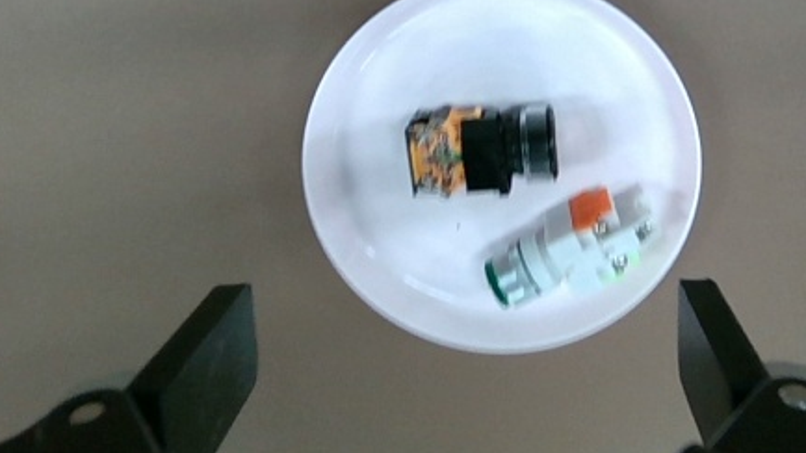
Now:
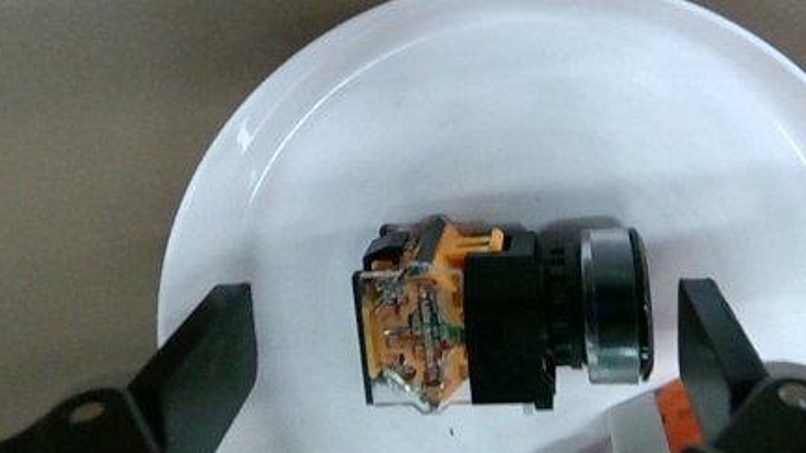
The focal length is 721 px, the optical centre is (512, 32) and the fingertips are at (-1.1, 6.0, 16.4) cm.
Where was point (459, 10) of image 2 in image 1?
out of view
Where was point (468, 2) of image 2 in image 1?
out of view
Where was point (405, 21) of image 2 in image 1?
[422, 2]
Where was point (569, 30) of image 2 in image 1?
[514, 3]
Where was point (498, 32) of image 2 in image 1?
[474, 6]
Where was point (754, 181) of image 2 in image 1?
[617, 81]
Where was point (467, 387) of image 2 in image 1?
[464, 184]
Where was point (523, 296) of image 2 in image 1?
[492, 138]
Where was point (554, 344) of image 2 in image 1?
[508, 160]
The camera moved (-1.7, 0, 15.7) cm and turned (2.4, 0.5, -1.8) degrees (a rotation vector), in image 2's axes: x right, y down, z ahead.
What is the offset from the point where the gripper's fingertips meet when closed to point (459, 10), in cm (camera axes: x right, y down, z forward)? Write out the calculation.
Same point in image 1: out of view, so can't triangulate
Estimated depth ~ 17.2 cm
Right of the camera = (x - centre x) * depth / focal length = (459 - 512) * 17.2 / 721 = -1.3 cm
Down from the camera = (y - centre y) * depth / focal length = (10 - 32) * 17.2 / 721 = -0.5 cm
From the fingertips = (right, down, depth) - fingertips = (-1.3, -0.5, 17.2) - (-1.1, 6.0, 16.4) = (-0.2, -6.5, 0.8) cm
If I closed now, would that point be between the fingertips? no
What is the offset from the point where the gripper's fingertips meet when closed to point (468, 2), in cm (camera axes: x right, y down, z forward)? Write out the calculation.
Same point in image 1: out of view, so can't triangulate
Estimated depth ~ 17.1 cm
Right of the camera = (x - centre x) * depth / focal length = (468 - 512) * 17.1 / 721 = -1.0 cm
Down from the camera = (y - centre y) * depth / focal length = (2 - 32) * 17.1 / 721 = -0.7 cm
From the fingertips = (right, down, depth) - fingertips = (-1.0, -0.7, 17.1) - (-1.1, 6.0, 16.4) = (0.1, -6.7, 0.7) cm
If I closed now, would that point be between the fingertips? no
